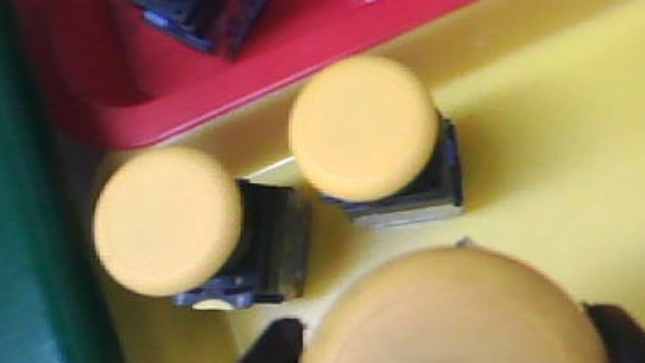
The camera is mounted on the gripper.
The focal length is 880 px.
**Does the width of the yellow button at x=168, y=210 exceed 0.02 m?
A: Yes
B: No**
A

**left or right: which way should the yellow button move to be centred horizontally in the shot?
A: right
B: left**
A

